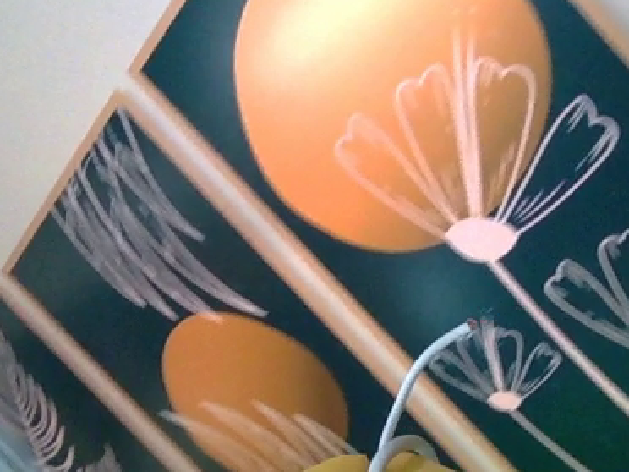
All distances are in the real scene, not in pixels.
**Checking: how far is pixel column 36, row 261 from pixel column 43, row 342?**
around 4.7in

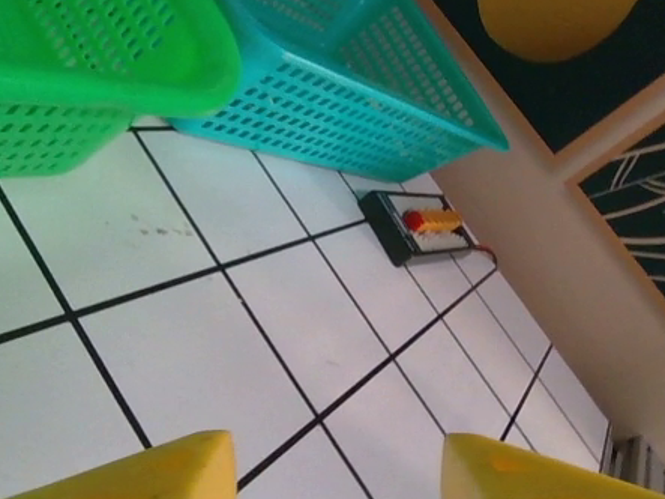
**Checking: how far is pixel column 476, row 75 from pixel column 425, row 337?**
around 15.0in

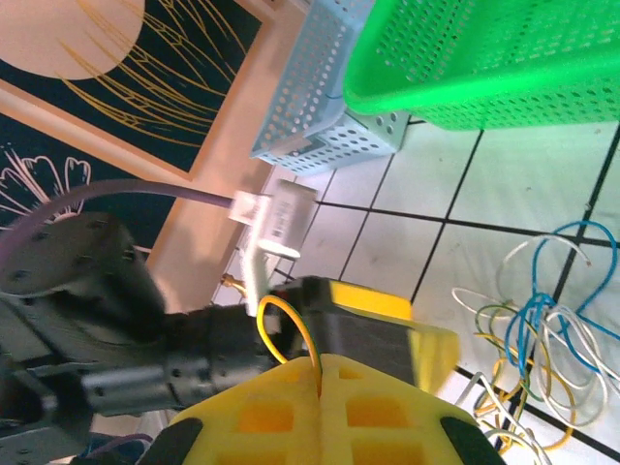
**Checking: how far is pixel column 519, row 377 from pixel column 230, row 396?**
around 8.1in

